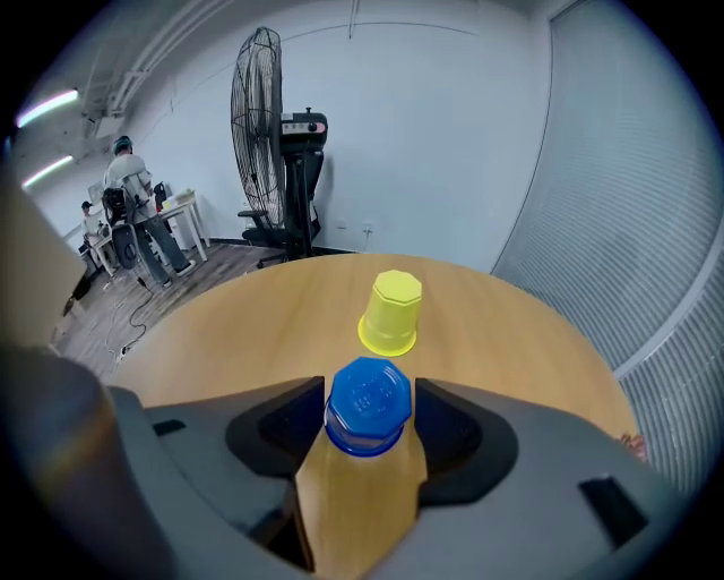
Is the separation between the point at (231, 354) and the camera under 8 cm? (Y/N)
N
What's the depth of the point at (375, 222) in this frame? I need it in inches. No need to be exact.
59
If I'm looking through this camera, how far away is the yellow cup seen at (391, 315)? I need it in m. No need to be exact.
0.16
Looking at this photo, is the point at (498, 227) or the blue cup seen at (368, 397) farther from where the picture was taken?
point at (498, 227)
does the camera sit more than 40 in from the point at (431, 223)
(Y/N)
Y
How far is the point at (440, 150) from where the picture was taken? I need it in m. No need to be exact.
0.94
